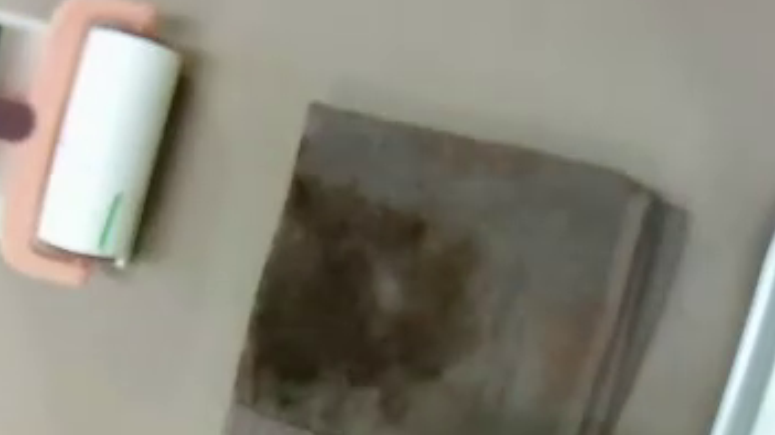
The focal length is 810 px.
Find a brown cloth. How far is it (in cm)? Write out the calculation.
Position in the image: (460, 292)
Edges: (266, 269), (628, 389)
Size in pixels = sqrt((628 - 266)^2 + (389 - 269)^2) = 381 px
Actual size: about 16.7 cm
Distance = focal length * actual size / size in pixels = 810 * 16.7 / 381 = 35.5 cm
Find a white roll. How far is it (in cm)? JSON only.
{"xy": [122, 93], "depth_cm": 34.4}
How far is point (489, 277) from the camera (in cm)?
32.8
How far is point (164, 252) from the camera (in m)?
0.394
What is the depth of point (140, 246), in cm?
39.9
